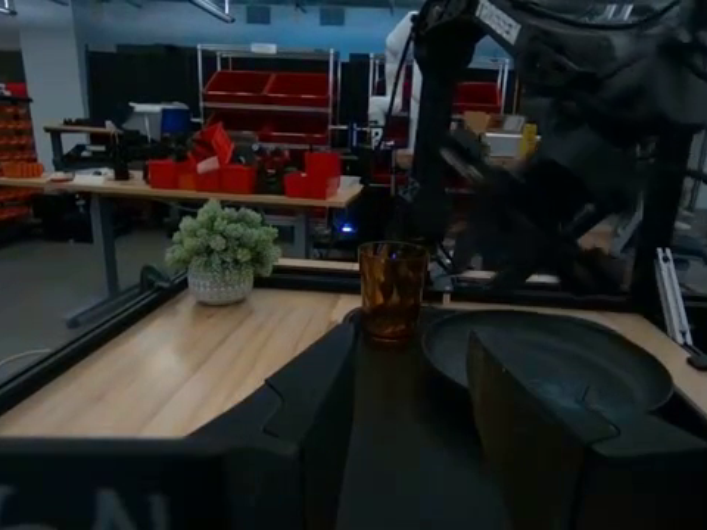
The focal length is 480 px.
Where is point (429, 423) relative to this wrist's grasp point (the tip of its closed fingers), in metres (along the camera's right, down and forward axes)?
(0.056, 0.129, 0.336)

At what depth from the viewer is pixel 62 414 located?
0.440m

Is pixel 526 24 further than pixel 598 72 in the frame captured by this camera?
Yes

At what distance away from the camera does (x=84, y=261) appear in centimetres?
368.9

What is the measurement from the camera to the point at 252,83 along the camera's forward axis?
377.5 centimetres

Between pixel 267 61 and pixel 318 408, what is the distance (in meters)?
4.856

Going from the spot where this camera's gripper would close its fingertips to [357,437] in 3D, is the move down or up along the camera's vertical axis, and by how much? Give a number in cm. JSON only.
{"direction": "down", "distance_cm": 13.3}

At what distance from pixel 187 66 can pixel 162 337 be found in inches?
181.86

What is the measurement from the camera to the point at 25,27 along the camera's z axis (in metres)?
4.636

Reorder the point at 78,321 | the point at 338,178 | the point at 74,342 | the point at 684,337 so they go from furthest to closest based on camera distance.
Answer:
the point at 78,321 > the point at 338,178 > the point at 684,337 > the point at 74,342

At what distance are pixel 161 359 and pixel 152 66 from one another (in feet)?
15.813

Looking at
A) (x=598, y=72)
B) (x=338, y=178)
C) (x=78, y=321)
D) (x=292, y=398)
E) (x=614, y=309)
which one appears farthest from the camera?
(x=78, y=321)

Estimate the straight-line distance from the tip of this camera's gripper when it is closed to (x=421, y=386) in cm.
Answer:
41.9

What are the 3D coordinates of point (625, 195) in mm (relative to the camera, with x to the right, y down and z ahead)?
(204, -53, 347)

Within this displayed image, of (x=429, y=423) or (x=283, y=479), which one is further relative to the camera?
(x=429, y=423)

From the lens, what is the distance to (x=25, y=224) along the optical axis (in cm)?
400.4

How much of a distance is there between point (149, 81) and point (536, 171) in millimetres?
5004

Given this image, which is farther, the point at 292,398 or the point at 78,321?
the point at 78,321

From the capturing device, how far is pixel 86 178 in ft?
8.578

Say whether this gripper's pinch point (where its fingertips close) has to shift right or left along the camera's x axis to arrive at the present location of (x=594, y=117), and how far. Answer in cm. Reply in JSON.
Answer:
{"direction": "right", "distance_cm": 17.7}

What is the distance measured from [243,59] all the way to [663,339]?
15.001 ft

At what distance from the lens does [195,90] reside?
15.011ft

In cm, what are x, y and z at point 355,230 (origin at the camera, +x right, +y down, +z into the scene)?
(1.6, -21.1, 293.1)

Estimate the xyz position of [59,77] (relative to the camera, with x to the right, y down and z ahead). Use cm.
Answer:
(-282.2, -180.6, 470.0)

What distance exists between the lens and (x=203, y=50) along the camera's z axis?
4.525m

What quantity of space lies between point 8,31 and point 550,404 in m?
6.032

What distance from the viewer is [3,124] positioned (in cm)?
391.3
